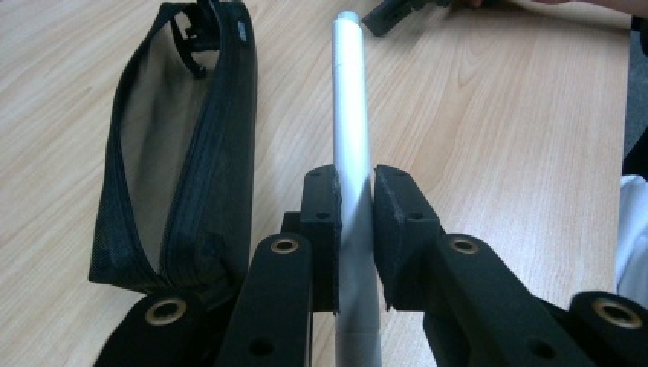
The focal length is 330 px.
Question: the depth at pixel (520, 176), in centimeters?
Answer: 24

Question: the depth at pixel (528, 167), in centimeters?
Answer: 24

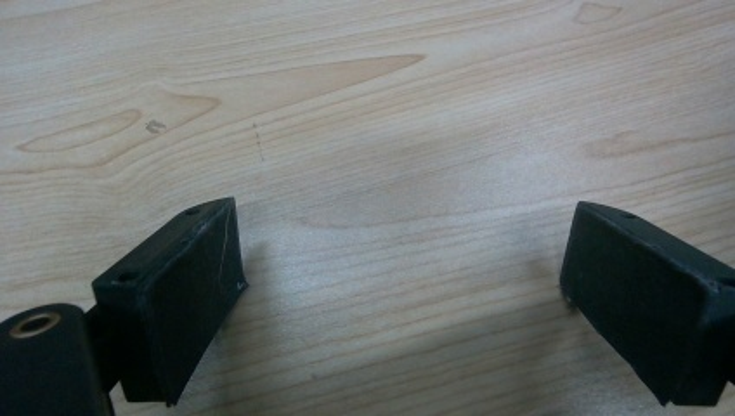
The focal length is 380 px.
Question: the depth at pixel (442, 373), in centimeters?
Answer: 9

Question: the depth at pixel (321, 345), in centimeters?
Answer: 9

